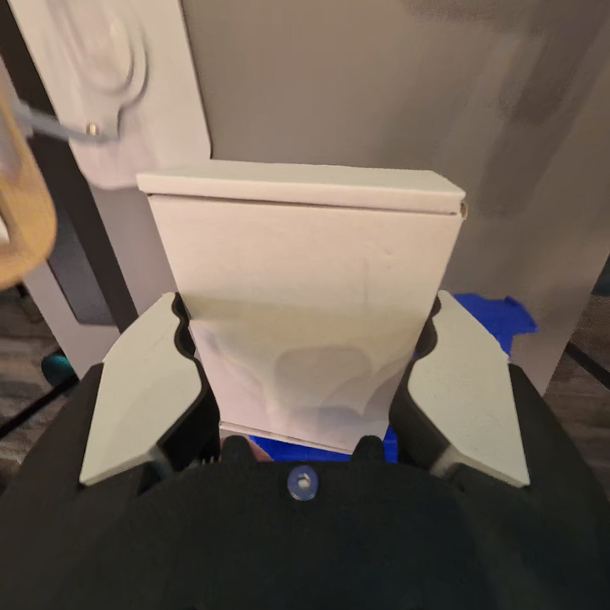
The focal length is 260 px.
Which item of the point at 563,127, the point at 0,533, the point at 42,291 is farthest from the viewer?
the point at 42,291

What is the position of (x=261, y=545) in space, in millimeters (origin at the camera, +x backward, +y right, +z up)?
(-41, -7, -39)

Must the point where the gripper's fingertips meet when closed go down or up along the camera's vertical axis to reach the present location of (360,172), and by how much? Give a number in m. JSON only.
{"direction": "up", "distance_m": 0.042}

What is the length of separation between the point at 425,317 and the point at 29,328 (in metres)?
2.112

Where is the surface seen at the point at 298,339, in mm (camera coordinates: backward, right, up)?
(-114, -3, -16)

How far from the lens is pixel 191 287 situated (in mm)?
109

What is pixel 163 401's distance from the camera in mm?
68

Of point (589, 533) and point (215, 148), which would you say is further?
point (215, 148)

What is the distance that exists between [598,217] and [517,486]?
0.330 m

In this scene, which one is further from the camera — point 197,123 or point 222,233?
point 197,123

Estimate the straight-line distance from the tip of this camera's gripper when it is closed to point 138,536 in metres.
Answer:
0.115

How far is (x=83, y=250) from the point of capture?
0.357 metres

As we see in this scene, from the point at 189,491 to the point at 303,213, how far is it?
77 mm

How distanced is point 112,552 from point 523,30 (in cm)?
36.2

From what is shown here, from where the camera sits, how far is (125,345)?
86 millimetres

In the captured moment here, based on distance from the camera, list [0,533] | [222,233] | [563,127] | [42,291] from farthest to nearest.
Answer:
[42,291]
[563,127]
[222,233]
[0,533]

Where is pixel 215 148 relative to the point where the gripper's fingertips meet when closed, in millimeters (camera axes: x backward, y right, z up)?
(-131, -96, 157)

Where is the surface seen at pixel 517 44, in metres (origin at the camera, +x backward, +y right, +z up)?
(-0.204, 0.170, 0.208)

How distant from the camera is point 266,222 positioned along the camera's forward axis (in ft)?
0.289

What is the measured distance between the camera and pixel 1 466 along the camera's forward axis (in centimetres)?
232.1

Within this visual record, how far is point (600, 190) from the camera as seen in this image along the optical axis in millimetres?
236

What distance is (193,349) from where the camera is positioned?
0.349 ft

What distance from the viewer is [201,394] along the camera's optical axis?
0.070 m

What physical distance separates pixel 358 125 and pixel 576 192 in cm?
21.4

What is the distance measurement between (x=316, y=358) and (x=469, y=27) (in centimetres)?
29.0

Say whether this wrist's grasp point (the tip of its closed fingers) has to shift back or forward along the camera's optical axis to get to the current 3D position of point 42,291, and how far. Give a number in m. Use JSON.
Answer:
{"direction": "forward", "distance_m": 0.260}

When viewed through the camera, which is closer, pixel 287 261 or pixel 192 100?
pixel 287 261
